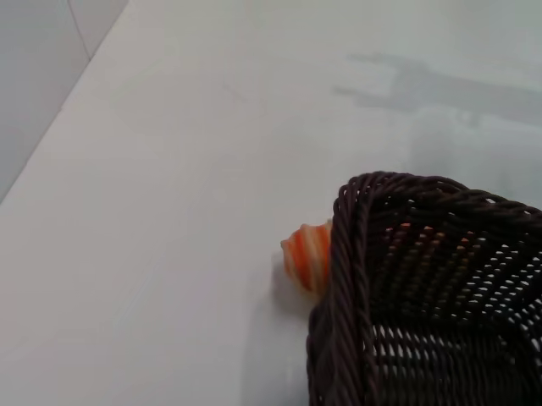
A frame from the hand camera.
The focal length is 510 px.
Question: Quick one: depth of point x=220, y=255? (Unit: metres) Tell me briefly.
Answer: The depth of point x=220, y=255 is 0.441 metres.

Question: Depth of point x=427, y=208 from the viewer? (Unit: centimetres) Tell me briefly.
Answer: In this image, the depth of point x=427, y=208 is roughly 34.8 centimetres.

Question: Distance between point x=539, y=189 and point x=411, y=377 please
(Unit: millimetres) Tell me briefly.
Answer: Point x=539, y=189 and point x=411, y=377 are 247 millimetres apart.

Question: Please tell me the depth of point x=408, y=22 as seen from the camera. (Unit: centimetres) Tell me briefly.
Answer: Along the camera's viewing axis, point x=408, y=22 is 66.9 centimetres out.

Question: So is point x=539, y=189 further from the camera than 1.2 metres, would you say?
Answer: no

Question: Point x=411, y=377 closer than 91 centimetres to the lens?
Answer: yes

